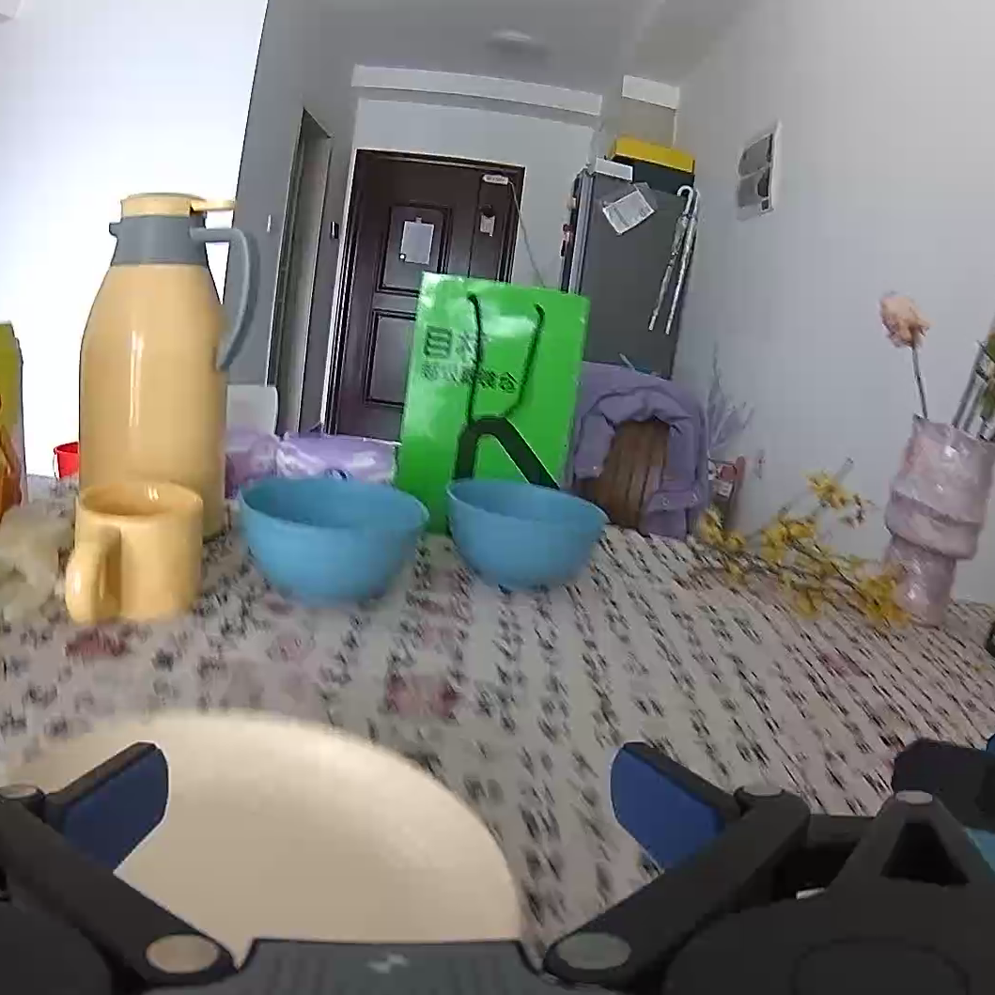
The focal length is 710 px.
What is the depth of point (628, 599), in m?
0.634
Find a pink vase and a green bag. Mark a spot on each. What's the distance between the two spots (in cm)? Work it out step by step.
Pink vase: pixel (940, 491), depth ≈ 63.0 cm
Green bag: pixel (496, 351), depth ≈ 67.8 cm
Offset across the image ≈ 54.5 cm
Depth offset = 67.8 - 63.0 = 4.8 cm
Total distance = sqrt(offset across the image^2 + depth offset^2) = sqrt(54.5^2 + 4.8^2) = 54.7 cm
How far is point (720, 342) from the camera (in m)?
2.411
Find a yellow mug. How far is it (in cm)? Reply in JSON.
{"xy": [136, 559], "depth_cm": 45.7}
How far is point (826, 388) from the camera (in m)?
1.577
